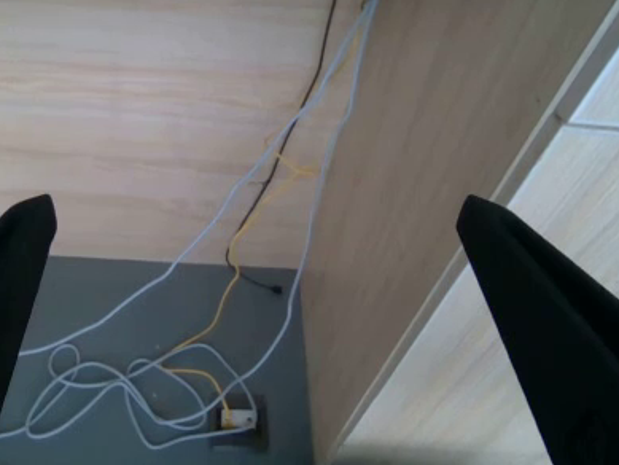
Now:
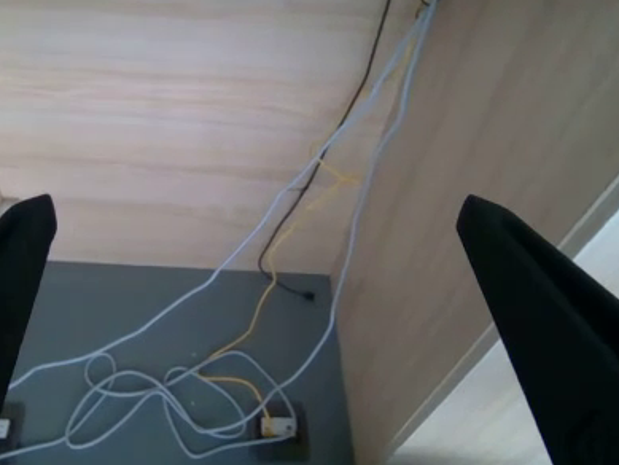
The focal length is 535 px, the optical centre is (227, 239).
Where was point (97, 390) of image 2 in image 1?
[60, 381]
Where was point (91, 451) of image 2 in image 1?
[51, 441]
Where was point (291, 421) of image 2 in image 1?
[252, 413]
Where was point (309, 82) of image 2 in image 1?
[263, 74]
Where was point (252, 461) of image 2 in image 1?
[210, 451]
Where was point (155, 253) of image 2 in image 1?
[123, 247]
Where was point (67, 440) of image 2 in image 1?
[27, 430]
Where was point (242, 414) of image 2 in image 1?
[202, 406]
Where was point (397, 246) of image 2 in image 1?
[348, 238]
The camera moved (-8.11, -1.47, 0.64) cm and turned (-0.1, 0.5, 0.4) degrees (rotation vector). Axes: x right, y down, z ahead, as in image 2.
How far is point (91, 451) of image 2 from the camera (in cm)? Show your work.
In image 1: (51, 441)
Lens distortion: small
Without the rotation = (51, 441) rotated by (0.1, -0.5, -0.4) degrees = (47, 442)
Shift in x = 47 - 91 = -44 px
Pixels from centre = 47 - 227 = -180 px
Depth = (focal length · move right - pixels from centre · move ahead) / shift = (535 · (-8.11) - (-180) · 0.64) / (-44) = (-4338.85 - (-115.2)) / (-44) = -4223.65 / (-44) = 96.0 cm
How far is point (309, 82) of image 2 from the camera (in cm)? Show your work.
In image 1: (263, 74)
Lens distortion: small
Without the rotation = (263, 74) rotated by (0.1, -0.5, -0.4) degrees = (257, 73)
Shift in x = 257 - 309 = -52 px
Pixels from centre = 257 - 227 = 30 px
Depth = (focal length · move right - pixels from centre · move ahead) / shift = (535 · (-8.11) - 30 · 0.64) / (-52) = (-4338.85 - 19.2) / (-52) = -4358.05 / (-52) = 83.8 cm
